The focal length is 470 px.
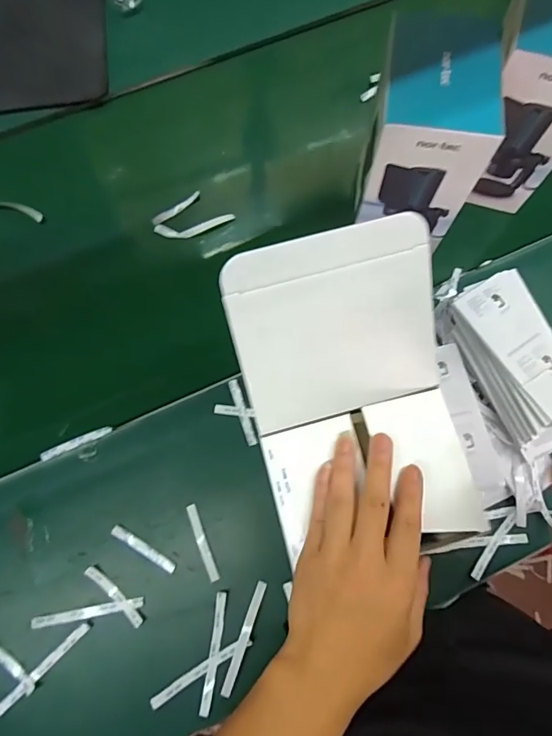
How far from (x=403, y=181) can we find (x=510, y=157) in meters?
0.177

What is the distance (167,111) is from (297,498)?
1.374 metres

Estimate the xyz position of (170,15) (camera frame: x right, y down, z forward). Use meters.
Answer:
(-0.237, -0.790, 1.040)

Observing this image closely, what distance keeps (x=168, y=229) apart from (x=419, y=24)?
0.612 m

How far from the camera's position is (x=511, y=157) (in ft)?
1.922

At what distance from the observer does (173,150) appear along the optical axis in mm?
1466

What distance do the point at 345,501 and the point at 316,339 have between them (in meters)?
0.114

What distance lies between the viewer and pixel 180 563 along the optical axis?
0.551 meters

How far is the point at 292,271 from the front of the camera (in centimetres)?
32.0

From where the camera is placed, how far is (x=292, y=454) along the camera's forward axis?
1.153 feet

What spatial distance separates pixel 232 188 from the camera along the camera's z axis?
168.4cm

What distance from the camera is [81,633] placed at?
53.1cm

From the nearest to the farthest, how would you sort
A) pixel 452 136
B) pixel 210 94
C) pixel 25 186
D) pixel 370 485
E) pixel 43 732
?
pixel 370 485 → pixel 452 136 → pixel 43 732 → pixel 25 186 → pixel 210 94

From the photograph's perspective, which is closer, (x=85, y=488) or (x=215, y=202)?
(x=85, y=488)

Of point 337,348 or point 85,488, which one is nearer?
point 337,348

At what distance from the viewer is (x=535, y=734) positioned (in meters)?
0.287

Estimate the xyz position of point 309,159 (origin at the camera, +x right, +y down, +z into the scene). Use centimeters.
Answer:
(12.4, -75.7, 168.8)

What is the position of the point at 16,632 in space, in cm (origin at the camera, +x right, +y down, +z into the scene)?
(-29.2, 29.9, 52.8)

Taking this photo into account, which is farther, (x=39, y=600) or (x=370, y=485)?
(x=39, y=600)

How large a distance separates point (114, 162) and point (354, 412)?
1.300 m

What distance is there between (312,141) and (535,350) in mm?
1342

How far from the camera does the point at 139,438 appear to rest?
596 mm

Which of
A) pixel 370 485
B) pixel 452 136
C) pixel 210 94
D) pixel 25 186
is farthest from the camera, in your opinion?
pixel 210 94
